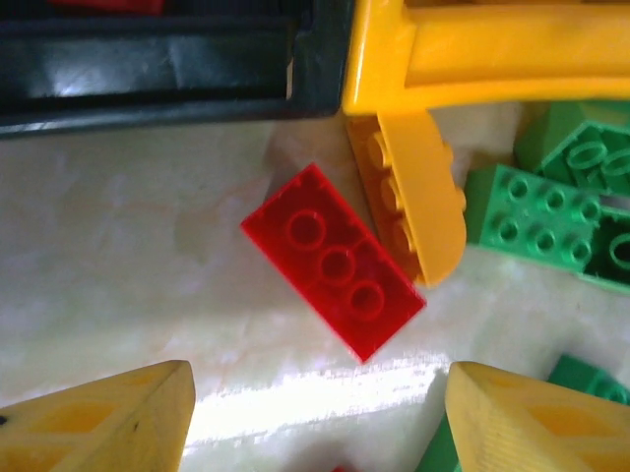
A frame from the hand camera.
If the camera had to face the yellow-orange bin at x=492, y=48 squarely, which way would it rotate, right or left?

right

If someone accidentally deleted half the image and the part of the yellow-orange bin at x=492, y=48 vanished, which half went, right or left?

right

